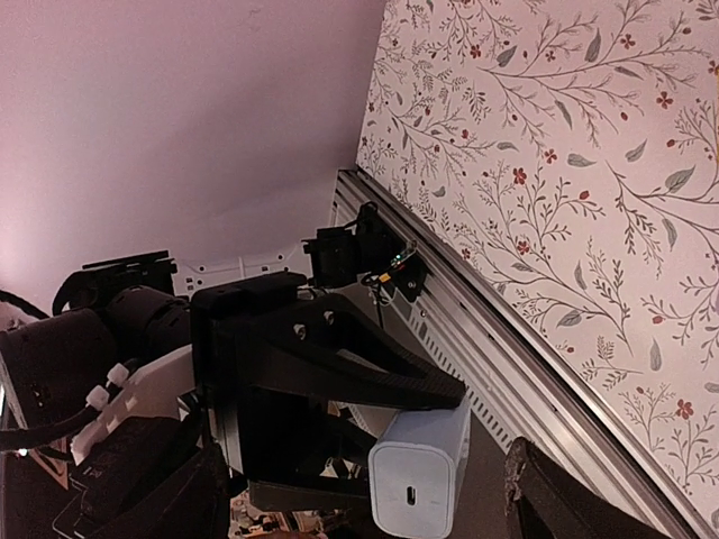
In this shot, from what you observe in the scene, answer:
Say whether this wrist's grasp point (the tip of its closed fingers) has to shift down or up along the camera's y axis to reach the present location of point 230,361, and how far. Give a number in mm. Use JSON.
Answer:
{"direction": "up", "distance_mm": 18}

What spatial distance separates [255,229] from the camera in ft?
2.502

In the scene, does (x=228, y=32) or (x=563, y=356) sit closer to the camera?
(x=563, y=356)

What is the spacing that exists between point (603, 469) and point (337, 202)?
0.660 metres

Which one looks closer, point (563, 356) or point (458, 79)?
point (563, 356)

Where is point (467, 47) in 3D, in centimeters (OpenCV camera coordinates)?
(13.0, -26.8, 40.4)

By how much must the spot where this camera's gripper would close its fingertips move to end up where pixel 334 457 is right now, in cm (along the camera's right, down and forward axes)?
(-1.5, 4.2, 8.1)

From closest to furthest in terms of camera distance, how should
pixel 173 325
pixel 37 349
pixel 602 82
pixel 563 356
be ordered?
pixel 37 349, pixel 173 325, pixel 602 82, pixel 563 356

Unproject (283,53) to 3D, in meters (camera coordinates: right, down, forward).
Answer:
(-0.129, -0.355, 0.562)

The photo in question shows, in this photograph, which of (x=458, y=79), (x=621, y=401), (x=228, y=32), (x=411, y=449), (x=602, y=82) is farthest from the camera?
(x=228, y=32)

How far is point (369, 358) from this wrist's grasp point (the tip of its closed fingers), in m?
0.065

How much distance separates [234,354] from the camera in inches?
5.18

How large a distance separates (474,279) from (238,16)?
52.8 centimetres

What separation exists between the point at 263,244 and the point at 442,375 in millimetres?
705

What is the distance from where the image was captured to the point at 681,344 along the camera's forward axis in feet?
0.790

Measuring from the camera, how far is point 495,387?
0.452 m

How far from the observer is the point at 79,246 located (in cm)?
59.8

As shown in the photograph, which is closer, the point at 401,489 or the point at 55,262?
the point at 401,489

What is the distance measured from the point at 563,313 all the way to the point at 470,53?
1.049 ft

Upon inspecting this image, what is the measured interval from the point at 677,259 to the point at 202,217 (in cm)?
72.7

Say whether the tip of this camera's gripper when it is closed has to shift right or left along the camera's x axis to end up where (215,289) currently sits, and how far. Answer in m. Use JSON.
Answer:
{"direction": "left", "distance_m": 0.059}

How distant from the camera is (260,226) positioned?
0.763 meters

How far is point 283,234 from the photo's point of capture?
2.625 ft

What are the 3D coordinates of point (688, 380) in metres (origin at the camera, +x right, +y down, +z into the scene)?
(0.278, 0.096, 0.234)

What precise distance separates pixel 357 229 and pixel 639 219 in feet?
1.606

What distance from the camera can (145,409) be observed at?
11.5cm

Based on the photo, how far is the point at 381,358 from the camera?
0.495 ft
